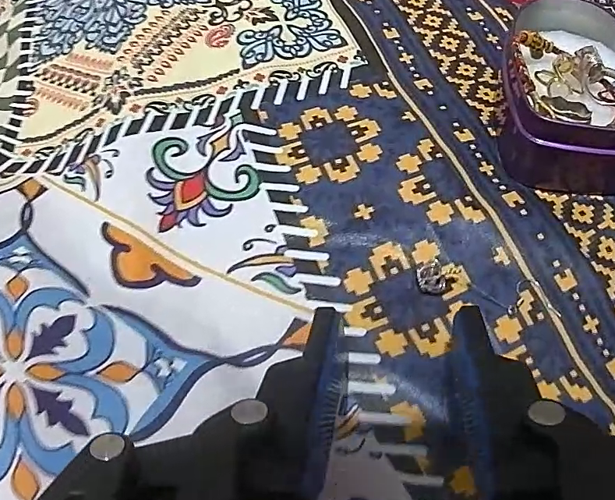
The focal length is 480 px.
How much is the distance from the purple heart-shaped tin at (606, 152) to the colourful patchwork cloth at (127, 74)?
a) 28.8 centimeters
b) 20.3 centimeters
b

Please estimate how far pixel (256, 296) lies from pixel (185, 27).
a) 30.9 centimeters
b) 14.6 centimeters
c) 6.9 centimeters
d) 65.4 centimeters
b

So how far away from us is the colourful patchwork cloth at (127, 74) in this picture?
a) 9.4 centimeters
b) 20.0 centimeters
b

